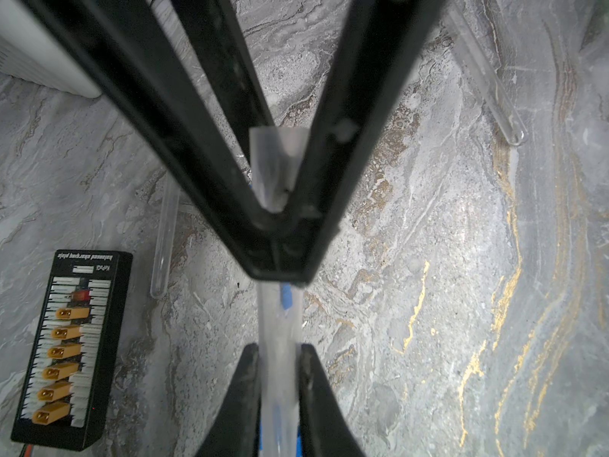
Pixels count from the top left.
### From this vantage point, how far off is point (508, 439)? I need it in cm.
~18.9 cm

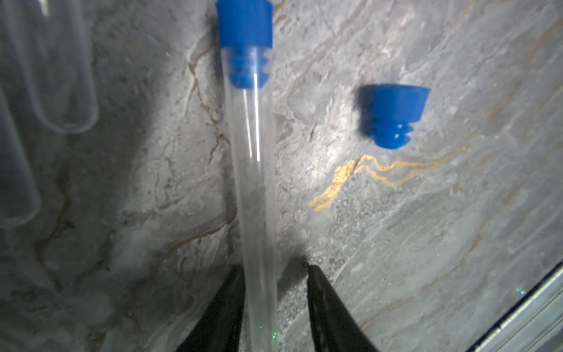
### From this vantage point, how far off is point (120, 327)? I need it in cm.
~9.8 cm

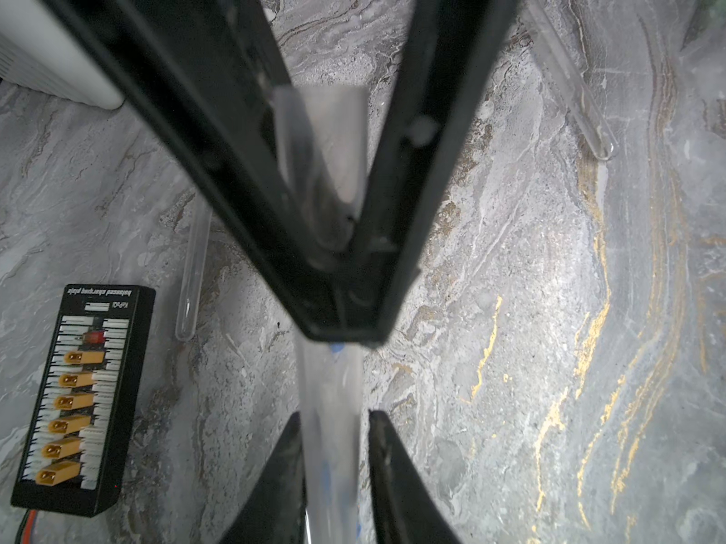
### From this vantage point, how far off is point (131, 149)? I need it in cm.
~27.0 cm

